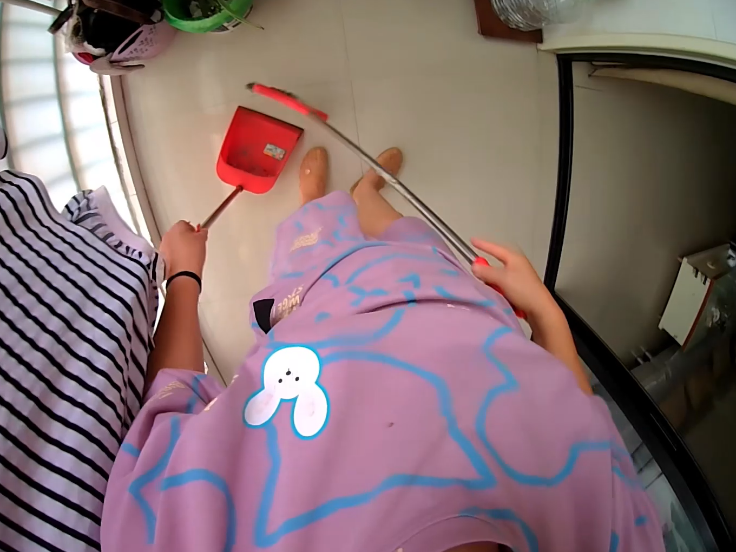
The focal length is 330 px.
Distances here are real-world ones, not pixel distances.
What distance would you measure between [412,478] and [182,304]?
0.361m

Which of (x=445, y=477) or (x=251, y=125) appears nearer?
(x=445, y=477)

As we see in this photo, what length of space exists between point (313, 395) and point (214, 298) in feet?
5.064

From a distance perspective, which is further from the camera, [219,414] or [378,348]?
[378,348]

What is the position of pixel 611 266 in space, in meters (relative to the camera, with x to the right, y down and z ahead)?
(1.345, -0.051, 1.469)

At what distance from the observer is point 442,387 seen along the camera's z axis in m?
0.194

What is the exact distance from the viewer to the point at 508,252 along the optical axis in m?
0.451

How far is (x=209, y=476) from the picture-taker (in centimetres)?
13.4

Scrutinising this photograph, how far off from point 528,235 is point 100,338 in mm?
1528

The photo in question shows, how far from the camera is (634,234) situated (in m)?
1.389

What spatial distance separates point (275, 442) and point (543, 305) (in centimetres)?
36.5

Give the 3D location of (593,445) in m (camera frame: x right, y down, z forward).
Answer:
(0.159, 0.118, 0.170)

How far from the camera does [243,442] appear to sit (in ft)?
0.545

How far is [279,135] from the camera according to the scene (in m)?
1.013

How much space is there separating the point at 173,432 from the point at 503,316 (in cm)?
28.3

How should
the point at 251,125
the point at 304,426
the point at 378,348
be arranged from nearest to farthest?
the point at 304,426 → the point at 378,348 → the point at 251,125

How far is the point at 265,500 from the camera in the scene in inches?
5.59

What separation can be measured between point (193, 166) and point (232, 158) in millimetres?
346

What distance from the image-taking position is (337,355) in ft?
0.691

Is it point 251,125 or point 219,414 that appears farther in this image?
point 251,125

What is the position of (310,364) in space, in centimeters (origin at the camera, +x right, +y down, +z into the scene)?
(-3.7, 5.8, 20.9)

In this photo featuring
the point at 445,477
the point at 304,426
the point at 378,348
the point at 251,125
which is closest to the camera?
the point at 445,477

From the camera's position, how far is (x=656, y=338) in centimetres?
189.2
